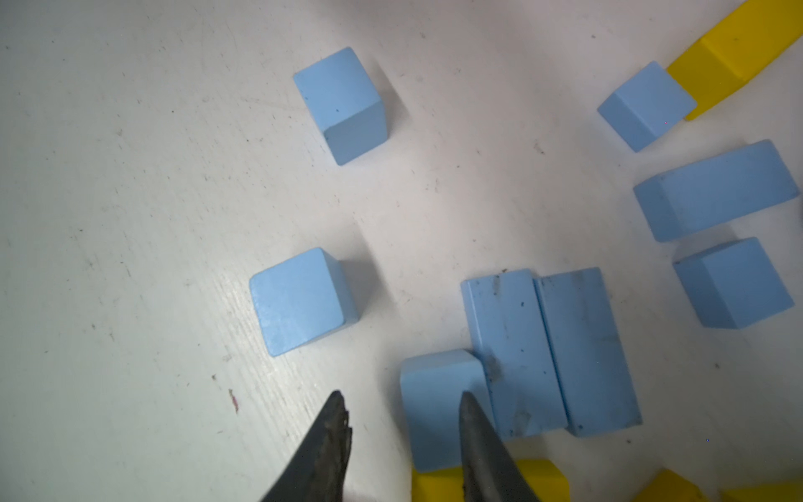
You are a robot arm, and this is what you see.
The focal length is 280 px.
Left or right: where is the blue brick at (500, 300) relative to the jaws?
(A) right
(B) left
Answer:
(A)
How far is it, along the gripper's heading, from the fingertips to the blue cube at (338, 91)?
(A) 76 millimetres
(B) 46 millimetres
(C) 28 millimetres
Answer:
(A)
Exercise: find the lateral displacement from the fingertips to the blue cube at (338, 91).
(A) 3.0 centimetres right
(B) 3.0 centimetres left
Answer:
(B)
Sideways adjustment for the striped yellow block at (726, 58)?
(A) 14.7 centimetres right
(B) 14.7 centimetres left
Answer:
(A)
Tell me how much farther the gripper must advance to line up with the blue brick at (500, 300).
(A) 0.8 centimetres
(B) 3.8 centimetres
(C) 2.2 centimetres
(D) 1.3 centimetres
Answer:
(B)
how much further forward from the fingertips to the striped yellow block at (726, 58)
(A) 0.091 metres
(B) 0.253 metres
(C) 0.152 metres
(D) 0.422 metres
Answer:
(A)
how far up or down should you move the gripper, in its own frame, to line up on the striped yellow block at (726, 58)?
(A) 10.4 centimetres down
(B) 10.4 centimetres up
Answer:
(B)
